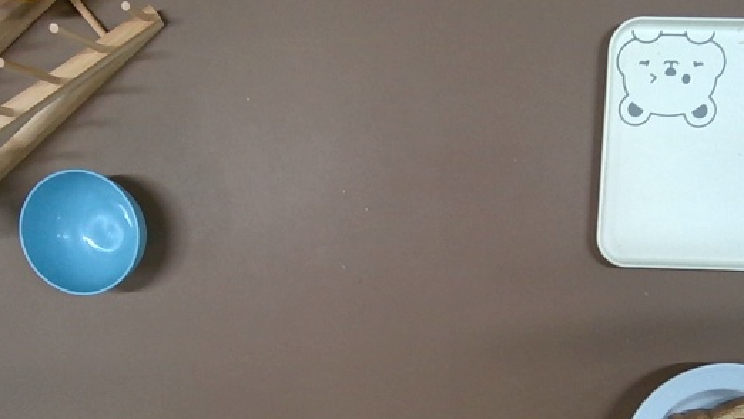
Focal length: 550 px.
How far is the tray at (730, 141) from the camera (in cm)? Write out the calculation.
Real size ≈ 26.9 cm
Edge pixels: (727, 268), (731, 19)
Apparent size = √((731 − 727)² + (268 − 19)²) = 249 px
Depth = focal length × real size / apparent size = 550 × 26.9 / 249 = 59.4 cm
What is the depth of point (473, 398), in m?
0.644
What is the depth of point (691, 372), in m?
0.595
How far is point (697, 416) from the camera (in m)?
0.593
